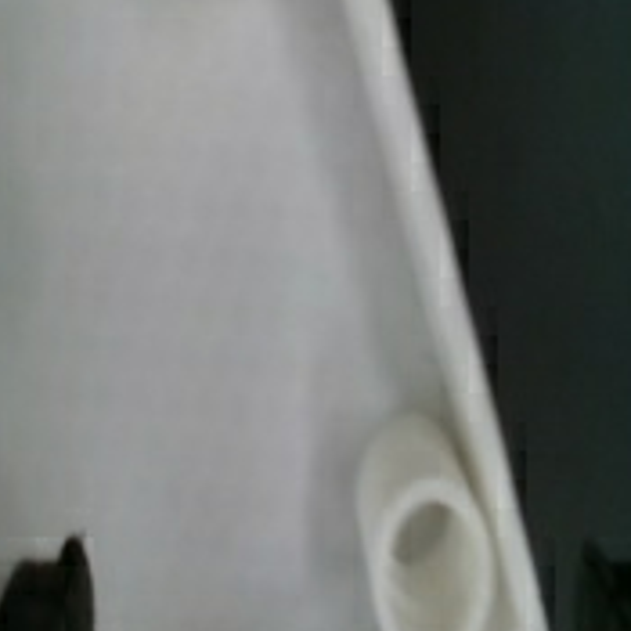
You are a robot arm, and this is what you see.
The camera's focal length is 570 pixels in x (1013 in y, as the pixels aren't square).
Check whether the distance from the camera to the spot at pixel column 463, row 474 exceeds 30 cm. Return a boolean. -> False
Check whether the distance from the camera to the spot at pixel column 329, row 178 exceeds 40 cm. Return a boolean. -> False
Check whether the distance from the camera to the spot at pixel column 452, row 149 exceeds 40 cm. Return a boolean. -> False
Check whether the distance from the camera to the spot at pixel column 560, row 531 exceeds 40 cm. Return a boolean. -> False
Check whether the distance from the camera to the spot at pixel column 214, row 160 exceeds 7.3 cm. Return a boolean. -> True
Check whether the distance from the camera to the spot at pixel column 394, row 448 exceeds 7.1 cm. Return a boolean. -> True
